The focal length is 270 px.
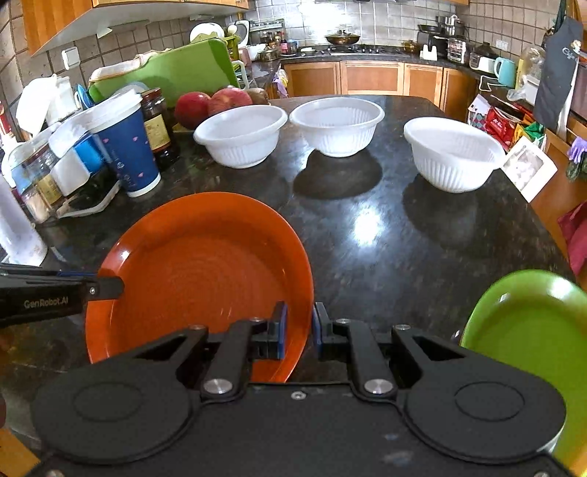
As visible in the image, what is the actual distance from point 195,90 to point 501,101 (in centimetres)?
201.8

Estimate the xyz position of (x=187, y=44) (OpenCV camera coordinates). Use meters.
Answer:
(-0.837, -1.448, 1.501)

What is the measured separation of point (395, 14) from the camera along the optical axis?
2.048 m

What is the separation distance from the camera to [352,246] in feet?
0.820

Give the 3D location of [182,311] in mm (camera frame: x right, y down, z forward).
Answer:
(-82, 48, 173)

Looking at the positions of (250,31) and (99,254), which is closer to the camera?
(99,254)

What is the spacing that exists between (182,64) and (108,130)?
0.357 metres

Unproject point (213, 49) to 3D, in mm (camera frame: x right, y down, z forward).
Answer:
(-194, -426, 477)

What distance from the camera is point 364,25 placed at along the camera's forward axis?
219.9 centimetres

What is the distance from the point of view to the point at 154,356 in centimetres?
7.0

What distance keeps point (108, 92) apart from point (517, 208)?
2.967 feet

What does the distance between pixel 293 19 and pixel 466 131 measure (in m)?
2.912

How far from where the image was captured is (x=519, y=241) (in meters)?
0.229

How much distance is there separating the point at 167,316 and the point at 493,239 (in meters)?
0.308

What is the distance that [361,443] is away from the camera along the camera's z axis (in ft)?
0.129

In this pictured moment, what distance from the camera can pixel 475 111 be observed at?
1910 millimetres

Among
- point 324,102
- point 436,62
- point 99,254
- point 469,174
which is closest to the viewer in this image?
point 469,174

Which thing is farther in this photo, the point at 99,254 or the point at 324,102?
the point at 324,102

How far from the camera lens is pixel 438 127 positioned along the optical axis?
0.311 metres

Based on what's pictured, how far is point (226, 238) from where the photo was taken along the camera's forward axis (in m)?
0.201

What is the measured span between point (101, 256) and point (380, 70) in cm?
259.9

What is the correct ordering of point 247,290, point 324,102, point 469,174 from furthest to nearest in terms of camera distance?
point 324,102
point 469,174
point 247,290

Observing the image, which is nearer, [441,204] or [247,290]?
[247,290]
